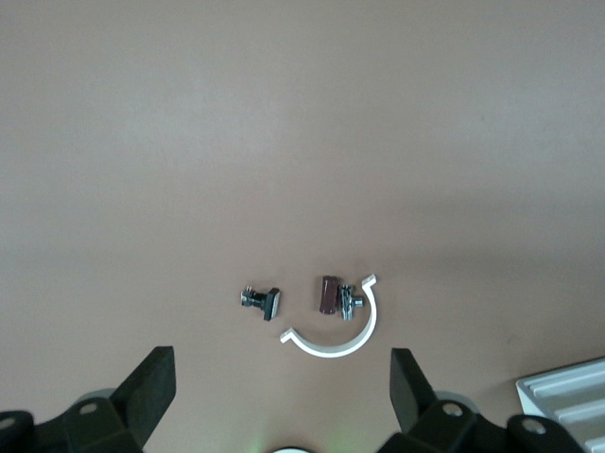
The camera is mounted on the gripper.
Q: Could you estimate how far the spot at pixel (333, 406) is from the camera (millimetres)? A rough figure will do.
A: 686 millimetres
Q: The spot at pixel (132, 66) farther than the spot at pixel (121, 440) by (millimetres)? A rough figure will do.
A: 494 millimetres
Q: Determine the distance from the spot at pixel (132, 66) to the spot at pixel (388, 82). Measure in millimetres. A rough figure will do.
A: 407 millimetres
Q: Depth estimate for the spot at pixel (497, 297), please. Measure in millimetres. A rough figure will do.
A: 628 millimetres
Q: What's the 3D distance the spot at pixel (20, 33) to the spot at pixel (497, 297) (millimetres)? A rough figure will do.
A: 895 millimetres
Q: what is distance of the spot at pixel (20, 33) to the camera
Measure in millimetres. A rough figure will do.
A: 579 millimetres
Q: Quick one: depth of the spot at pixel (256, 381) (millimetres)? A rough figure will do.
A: 684 millimetres
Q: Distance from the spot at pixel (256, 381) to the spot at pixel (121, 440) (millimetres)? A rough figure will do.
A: 643 millimetres
